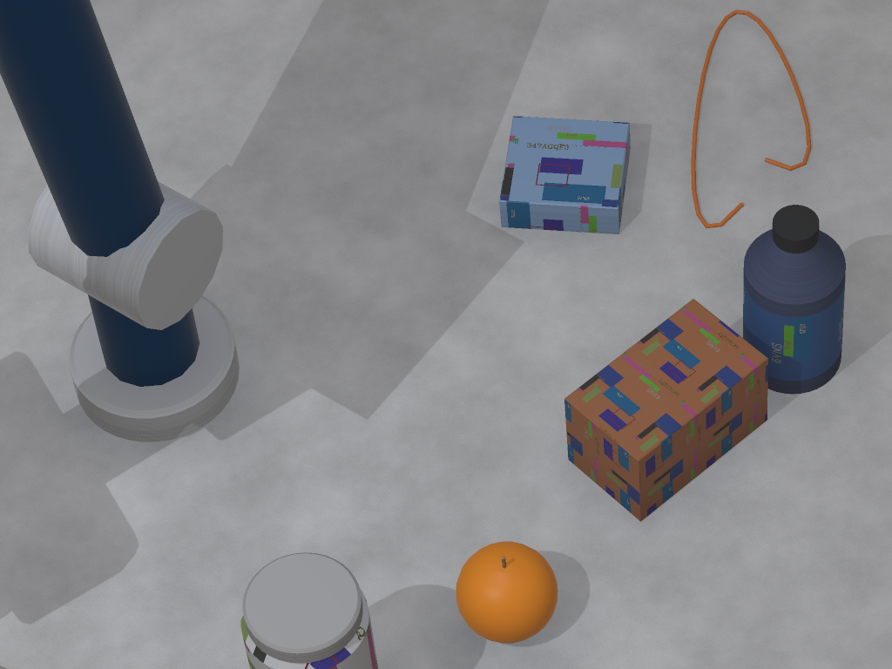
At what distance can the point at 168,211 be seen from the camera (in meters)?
2.071

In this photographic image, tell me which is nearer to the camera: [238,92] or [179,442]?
[179,442]

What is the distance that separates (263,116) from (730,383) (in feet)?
1.485

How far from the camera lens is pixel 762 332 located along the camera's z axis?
214.8cm

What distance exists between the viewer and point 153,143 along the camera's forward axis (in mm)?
2363

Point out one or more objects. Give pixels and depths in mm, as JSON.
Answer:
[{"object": "box", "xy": [565, 175], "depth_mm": 2280}]

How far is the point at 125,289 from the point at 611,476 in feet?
1.115

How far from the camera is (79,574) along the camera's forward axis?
7.021 ft

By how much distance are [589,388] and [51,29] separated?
0.452 meters

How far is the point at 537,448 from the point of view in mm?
2177

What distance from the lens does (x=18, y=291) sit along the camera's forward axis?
90.09 inches

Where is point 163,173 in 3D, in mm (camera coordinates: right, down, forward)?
(-203, -116, 2345)

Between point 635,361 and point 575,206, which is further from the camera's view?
point 575,206

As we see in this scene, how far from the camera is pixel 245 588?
2125 millimetres

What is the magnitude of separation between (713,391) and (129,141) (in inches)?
16.27

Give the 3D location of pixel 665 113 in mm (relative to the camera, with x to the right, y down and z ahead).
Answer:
(158, -159, 2347)

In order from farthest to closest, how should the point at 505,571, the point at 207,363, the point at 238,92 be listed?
the point at 238,92, the point at 207,363, the point at 505,571

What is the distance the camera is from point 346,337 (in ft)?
7.362
